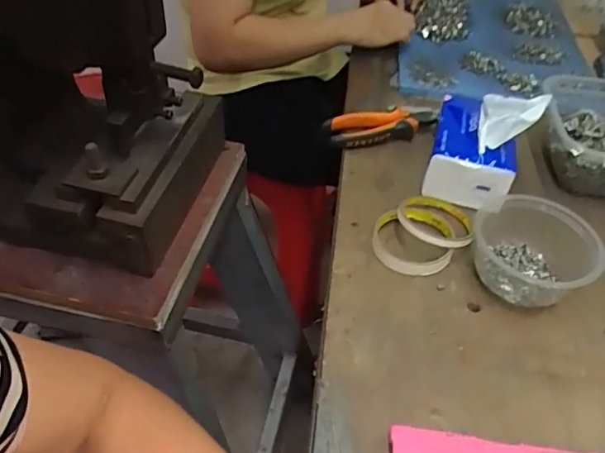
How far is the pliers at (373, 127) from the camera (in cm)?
68.2
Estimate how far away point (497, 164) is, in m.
0.55
